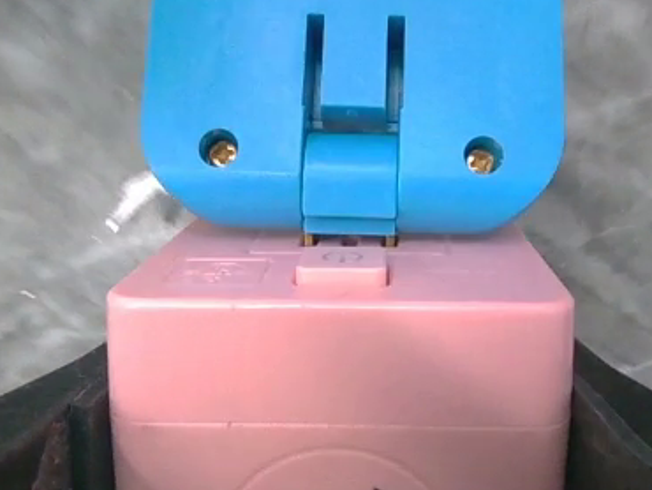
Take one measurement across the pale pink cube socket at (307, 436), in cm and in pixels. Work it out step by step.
Real span ≈ 5.6 cm
Edges: (115, 436), (566, 436)
Apparent span = 566 - 115 = 451 px
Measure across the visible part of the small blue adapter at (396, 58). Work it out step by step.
Real span ≈ 6.4 cm
Edges: (148, 53), (562, 62)
Apparent span = √((562 - 148)² + (62 - 53)²) = 414 px
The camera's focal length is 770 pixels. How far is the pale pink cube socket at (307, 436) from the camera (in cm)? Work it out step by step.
Depth = focal length × real span / apparent span = 770 × 5.6 / 451 = 9.6 cm
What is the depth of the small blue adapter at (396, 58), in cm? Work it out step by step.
Depth = focal length × real span / apparent span = 770 × 6.4 / 414 = 11.9 cm
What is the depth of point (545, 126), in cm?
11.6
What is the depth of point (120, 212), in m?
0.24
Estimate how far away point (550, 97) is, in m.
0.12
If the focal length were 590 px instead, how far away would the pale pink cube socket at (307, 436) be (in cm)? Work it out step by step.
Depth = focal length × real span / apparent span = 590 × 5.6 / 451 = 7.3 cm
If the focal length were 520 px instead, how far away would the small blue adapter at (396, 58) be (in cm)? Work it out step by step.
Depth = focal length × real span / apparent span = 520 × 6.4 / 414 = 8.0 cm
